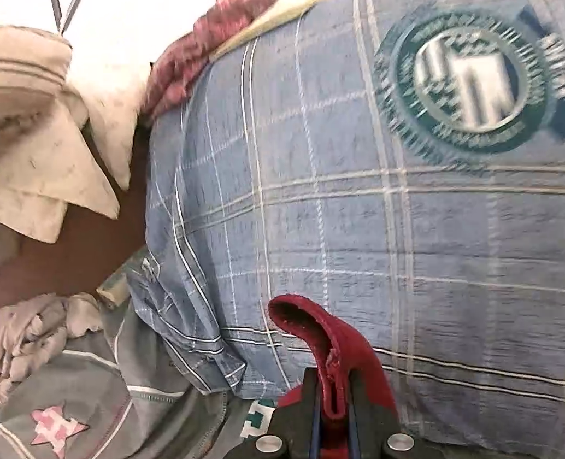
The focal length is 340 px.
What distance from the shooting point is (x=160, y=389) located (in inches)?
14.56

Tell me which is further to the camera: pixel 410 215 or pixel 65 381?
pixel 65 381

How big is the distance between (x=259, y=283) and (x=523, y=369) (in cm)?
27.7

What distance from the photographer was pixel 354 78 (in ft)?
0.895

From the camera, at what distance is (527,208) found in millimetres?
189

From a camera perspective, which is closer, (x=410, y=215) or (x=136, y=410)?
(x=410, y=215)

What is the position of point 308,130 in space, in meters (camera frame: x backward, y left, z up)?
(-0.312, -0.023, 0.096)

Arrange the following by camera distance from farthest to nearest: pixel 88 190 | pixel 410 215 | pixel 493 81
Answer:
1. pixel 88 190
2. pixel 410 215
3. pixel 493 81

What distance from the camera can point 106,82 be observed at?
50.4 cm

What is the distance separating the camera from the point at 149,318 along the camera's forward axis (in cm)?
44.8

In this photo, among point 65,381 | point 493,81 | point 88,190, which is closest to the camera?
point 493,81

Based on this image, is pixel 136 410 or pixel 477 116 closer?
pixel 477 116

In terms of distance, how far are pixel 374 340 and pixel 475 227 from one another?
13.2 cm

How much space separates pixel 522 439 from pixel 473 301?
146mm

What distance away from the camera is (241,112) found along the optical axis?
0.374m

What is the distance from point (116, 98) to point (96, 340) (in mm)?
402

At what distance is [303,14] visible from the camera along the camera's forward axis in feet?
0.998

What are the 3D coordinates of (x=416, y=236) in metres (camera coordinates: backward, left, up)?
(-0.249, -0.105, -0.004)

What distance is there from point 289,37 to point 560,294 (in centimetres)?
34.4

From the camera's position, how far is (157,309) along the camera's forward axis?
457 millimetres

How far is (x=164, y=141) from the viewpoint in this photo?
47.8 cm

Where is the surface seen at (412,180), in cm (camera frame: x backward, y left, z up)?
(-24.9, -10.1, 4.2)

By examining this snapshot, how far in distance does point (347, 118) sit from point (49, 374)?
0.505m
